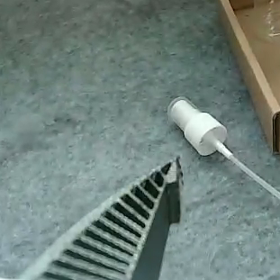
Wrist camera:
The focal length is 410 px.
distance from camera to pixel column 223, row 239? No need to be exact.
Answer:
approx. 23 centimetres
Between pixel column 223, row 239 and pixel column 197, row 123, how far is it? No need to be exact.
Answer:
approx. 7 centimetres
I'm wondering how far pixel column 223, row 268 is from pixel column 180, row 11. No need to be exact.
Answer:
approx. 23 centimetres
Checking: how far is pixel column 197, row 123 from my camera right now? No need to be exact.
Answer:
approx. 25 centimetres
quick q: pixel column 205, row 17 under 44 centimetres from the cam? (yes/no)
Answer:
yes
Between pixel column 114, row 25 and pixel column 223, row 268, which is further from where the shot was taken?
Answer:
pixel column 114, row 25
